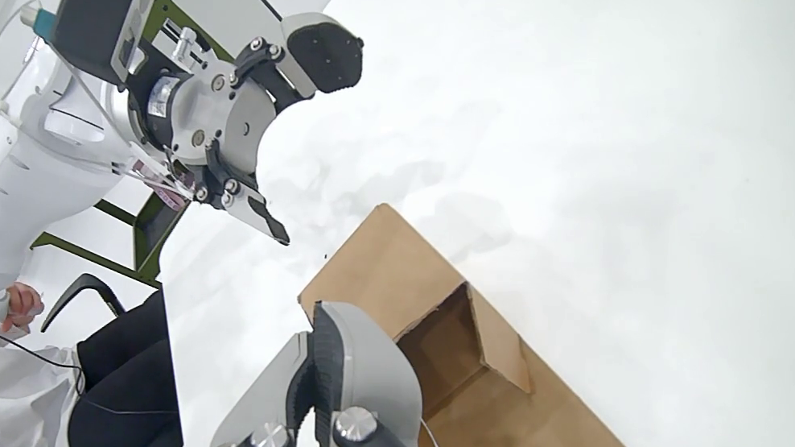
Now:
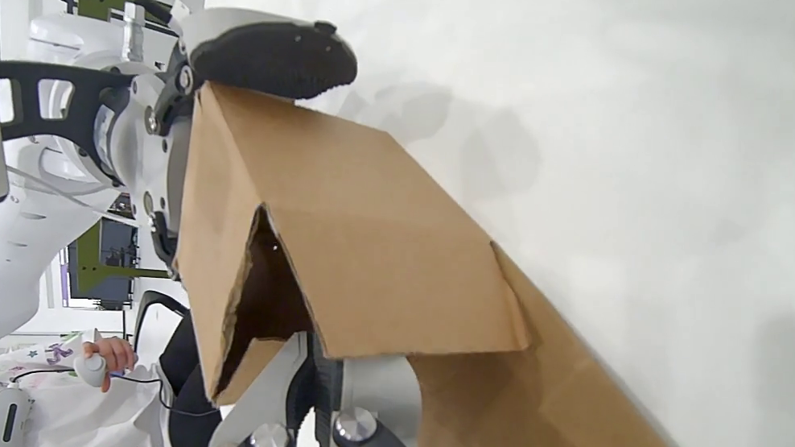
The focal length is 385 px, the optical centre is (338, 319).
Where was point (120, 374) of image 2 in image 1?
[27, 347]
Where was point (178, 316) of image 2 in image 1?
[110, 309]
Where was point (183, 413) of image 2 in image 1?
[97, 406]
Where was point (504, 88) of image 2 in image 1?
[525, 271]
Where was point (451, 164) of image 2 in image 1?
[486, 294]
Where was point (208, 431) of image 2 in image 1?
[117, 431]
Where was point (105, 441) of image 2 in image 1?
out of view
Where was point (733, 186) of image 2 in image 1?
[614, 350]
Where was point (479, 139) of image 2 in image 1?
[505, 289]
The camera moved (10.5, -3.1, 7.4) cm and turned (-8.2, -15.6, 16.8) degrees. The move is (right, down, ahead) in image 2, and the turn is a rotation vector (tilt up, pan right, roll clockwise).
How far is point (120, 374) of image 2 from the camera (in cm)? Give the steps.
In image 1: (27, 347)
Lens distortion: too large to triangulate
Depth by eye ≈ 82.2 cm
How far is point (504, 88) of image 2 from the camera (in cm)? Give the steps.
In image 1: (525, 271)
Lens distortion: small
Corrected for the turn = (525, 271) rotated by (8.2, 15.6, -16.8) degrees = (651, 115)
Disparity in x = 651 − 504 = 147 px
Pixels from centre = 651 − 338 = 313 px
Depth = (focal length × move right − pixels from centre × move ahead) / disparity = (385 × 10.5 − 313 × 7.4) / 147 = (4042.5 − 2316.2) / 147 = 1726.3 / 147 = 11.7 cm
